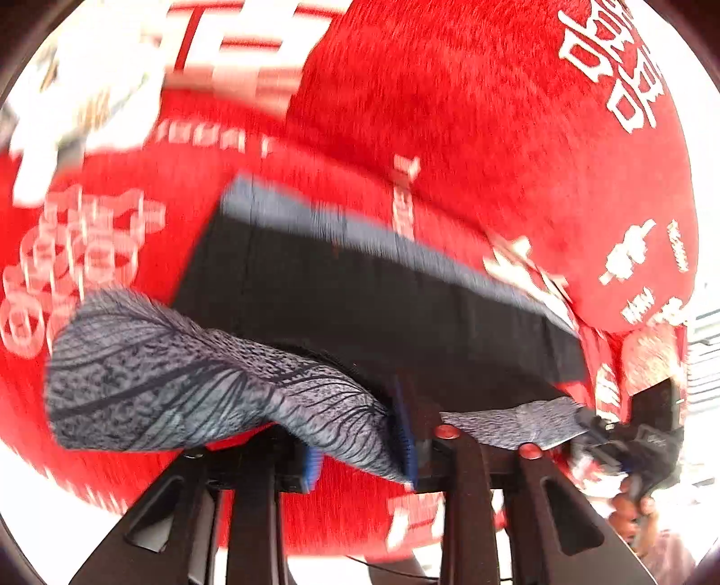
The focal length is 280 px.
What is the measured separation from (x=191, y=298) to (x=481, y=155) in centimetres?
36.2

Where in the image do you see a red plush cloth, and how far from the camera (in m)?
[494, 113], 0.246 m

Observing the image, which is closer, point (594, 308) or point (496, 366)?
point (496, 366)

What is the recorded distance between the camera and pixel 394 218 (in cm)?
35.6

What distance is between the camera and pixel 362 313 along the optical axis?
0.881 feet

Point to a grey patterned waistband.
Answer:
[179,382]

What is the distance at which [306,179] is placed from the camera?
0.311 m

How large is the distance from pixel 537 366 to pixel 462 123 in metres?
0.384

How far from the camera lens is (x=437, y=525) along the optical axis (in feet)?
0.787

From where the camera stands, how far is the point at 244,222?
24.5 centimetres

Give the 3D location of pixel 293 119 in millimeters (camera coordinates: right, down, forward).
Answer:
(-89, -242, 295)

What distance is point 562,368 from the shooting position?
44.3 cm

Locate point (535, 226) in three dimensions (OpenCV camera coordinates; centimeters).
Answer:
(28.4, -13.0, 37.8)

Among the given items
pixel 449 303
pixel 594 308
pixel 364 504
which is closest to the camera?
pixel 364 504

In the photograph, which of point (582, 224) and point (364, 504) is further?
point (582, 224)

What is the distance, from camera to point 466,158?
0.994ft

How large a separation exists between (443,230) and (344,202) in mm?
160

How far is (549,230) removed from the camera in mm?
383

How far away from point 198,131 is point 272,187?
13.8 centimetres
